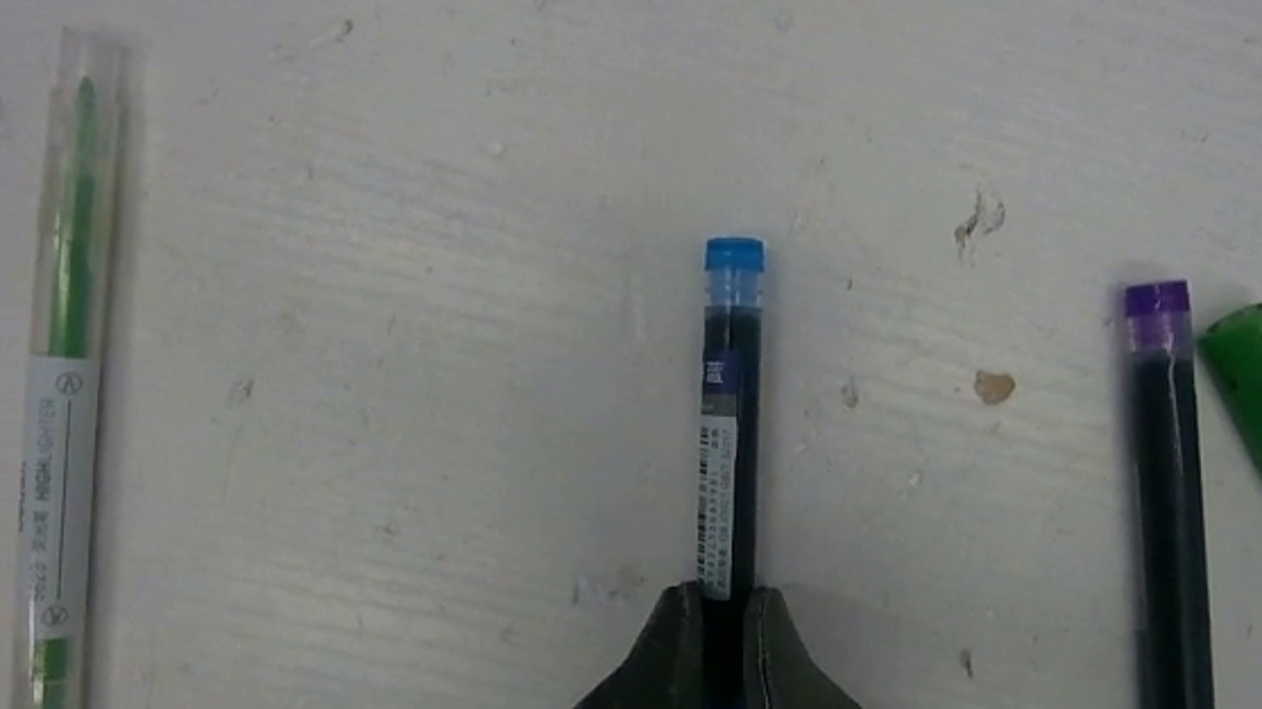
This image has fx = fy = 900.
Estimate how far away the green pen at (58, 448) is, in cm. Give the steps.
Actual span ≈ 1.1 cm
Endpoints: (25, 447), (93, 451)
Apparent span = sqrt((93 - 25)^2 + (451 - 447)^2) = 68 px
Distance from the camera = focal length * actual span / apparent span = 900 * 1.1 / 68 = 14.6 cm
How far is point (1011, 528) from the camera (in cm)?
15.0
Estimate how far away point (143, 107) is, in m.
0.148
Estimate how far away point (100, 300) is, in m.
0.151
